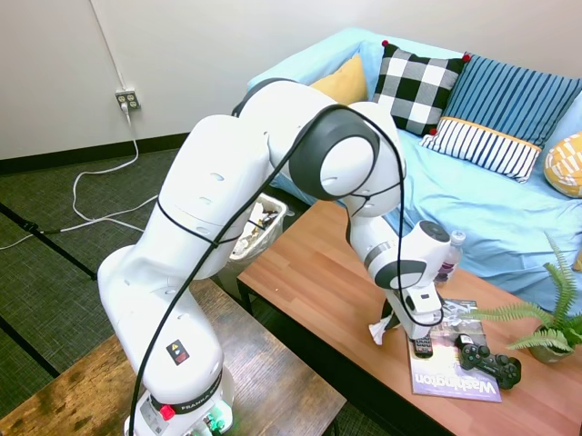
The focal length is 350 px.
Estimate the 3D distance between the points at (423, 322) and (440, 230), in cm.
20.9
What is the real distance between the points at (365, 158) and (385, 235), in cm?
37.4
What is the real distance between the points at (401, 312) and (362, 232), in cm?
23.3
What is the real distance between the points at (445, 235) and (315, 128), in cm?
45.2
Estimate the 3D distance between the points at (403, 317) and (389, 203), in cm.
40.4
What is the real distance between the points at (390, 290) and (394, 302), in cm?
2.9
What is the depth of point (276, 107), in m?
0.397
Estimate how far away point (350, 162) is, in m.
0.359
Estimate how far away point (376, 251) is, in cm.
69.8
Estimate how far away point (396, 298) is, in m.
0.842
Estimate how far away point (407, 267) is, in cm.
67.1
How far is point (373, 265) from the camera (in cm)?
69.7
